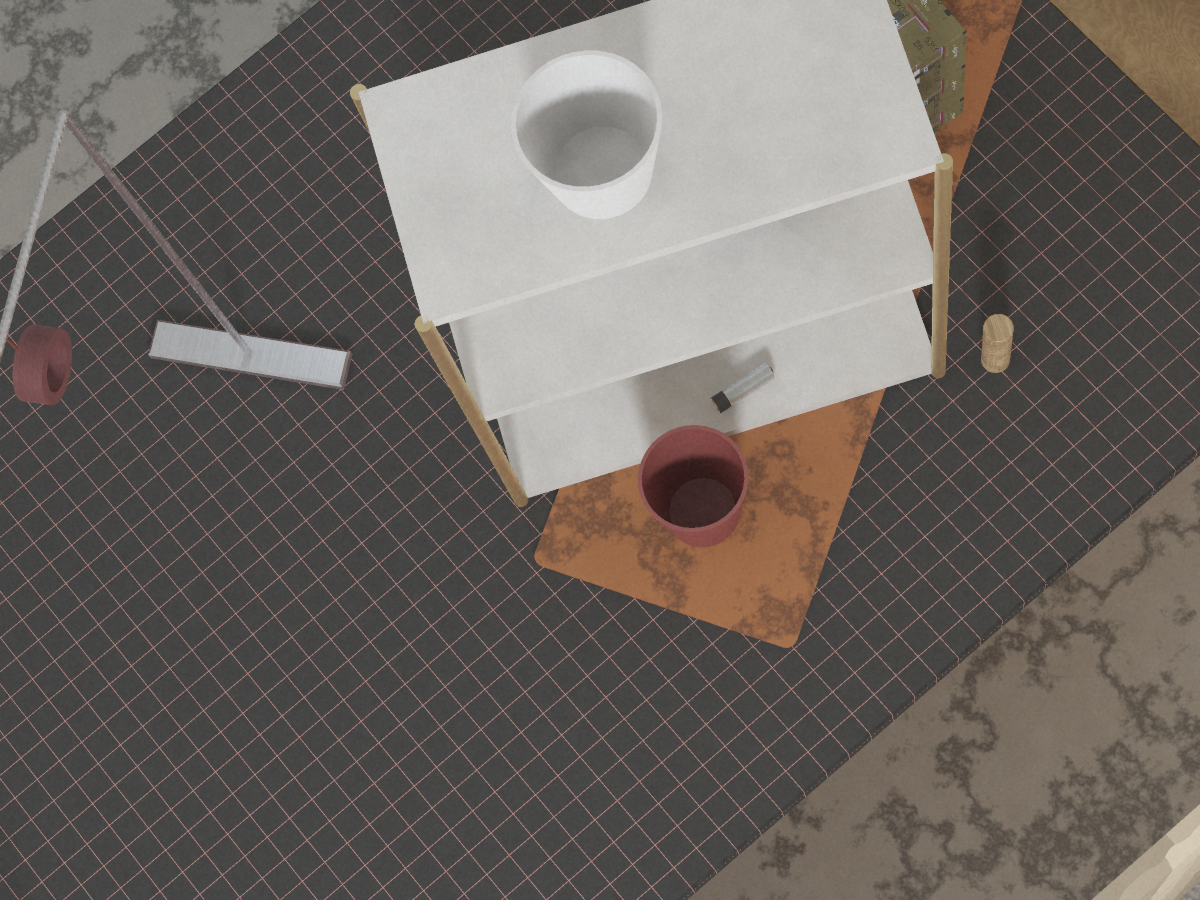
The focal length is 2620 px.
how far away is the battery seen at (743, 387) from the camera in this shot
Give it in feet. 6.5 feet.
What distance separates the cup seen at (589, 131) from the camera, in feet? 5.3 feet.
Is the separation between the cylinder seen at (997, 343) and the camera under 9 feet? Yes.
What's the depth to point (774, 234), in feet? 6.0 feet.
